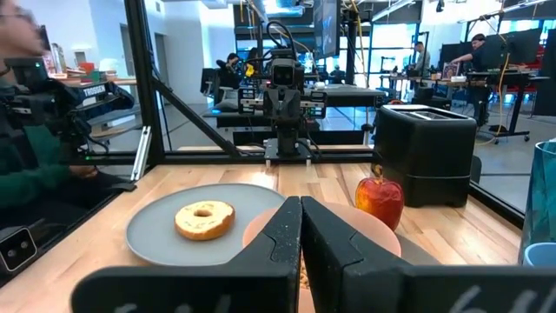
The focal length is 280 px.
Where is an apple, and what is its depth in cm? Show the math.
Pixel: (379, 194)
Endpoints: (359, 184), (401, 211)
Size in pixels = √((401 - 359)² + (211 - 184)²) = 50 px
Real size ≈ 7.0 cm
Depth = focal length · real size / size in pixels = 280 · 7.0 / 50 = 39.2 cm
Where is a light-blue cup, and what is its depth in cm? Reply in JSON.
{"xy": [539, 256], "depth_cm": 24.8}
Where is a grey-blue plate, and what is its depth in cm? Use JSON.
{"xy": [157, 243], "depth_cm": 41.1}
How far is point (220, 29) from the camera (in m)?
4.95
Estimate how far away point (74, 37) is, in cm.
366.8
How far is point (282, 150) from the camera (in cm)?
76.8
